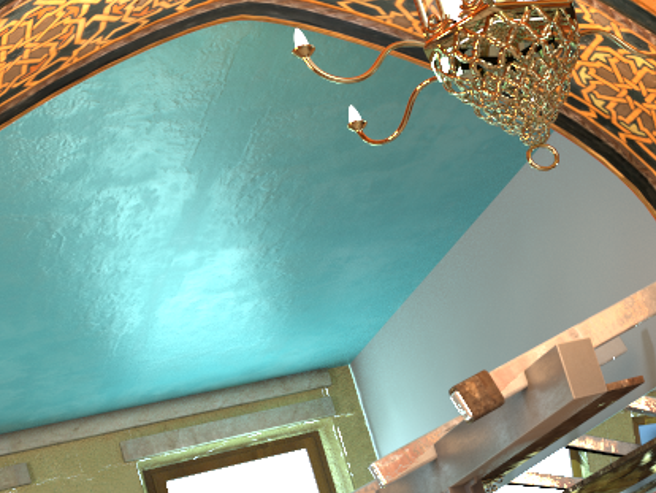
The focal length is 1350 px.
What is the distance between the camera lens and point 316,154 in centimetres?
823

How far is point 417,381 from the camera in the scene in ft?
38.2

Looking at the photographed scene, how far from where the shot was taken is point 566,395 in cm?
586

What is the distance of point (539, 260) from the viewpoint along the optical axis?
9214 millimetres

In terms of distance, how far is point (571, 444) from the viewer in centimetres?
906

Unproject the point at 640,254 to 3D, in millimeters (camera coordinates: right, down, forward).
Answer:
(1769, 20, 7970)

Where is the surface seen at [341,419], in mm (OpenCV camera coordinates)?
(106, 1576, 12912)

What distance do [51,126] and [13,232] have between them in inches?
50.0

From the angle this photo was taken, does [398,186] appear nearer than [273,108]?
No

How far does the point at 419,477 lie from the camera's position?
7.67m

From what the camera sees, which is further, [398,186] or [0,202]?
[398,186]

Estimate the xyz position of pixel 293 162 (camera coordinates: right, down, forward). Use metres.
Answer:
(-0.19, -0.47, 8.26)

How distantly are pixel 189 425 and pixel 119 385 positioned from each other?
1.04 metres

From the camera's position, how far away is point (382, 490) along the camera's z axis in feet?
27.1

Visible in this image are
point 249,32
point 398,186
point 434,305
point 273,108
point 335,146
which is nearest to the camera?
point 249,32

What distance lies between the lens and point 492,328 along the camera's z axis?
10091 mm

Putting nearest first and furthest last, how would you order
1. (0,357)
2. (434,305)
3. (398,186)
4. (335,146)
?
(335,146) → (398,186) → (0,357) → (434,305)

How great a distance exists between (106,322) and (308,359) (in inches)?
108

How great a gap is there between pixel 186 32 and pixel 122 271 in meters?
3.20

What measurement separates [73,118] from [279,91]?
94cm

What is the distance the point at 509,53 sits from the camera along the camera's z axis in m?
4.31

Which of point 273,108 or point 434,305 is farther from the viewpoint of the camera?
point 434,305

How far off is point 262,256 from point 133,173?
188cm
